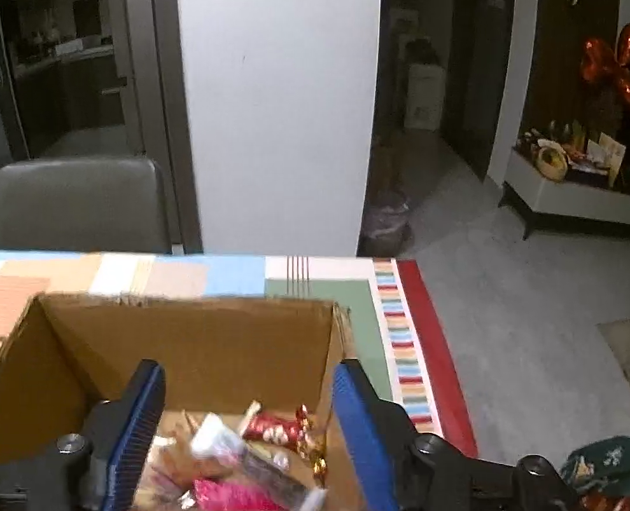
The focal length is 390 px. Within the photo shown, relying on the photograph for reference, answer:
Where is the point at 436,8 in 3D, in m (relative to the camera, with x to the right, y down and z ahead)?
(1.139, -2.098, 2.790)

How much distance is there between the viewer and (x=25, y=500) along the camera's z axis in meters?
0.05

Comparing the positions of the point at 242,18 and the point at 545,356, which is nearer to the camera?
the point at 242,18

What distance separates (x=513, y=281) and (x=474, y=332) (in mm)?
451

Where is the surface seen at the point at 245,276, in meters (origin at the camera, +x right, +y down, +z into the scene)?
(-0.091, 0.028, 0.513)

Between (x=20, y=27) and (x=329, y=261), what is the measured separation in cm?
403.3

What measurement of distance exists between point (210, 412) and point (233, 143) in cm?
105.0

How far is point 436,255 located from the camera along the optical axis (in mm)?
1832

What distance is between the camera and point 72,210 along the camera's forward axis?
1.842ft

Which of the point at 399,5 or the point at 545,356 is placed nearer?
the point at 545,356

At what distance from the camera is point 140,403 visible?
0.294 ft

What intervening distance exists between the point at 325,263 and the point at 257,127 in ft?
2.66

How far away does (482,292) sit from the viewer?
64.94 inches

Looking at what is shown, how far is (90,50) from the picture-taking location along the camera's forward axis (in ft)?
8.18

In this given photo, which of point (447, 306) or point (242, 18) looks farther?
point (447, 306)

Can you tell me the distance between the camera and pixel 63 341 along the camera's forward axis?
0.889 feet

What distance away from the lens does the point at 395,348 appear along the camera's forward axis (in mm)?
432
